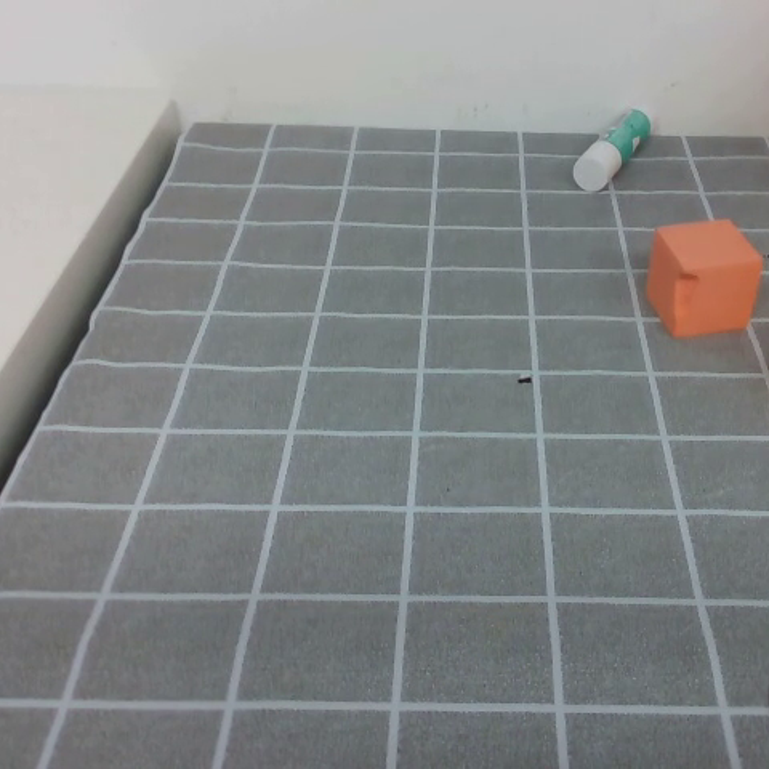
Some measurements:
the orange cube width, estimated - 52 mm
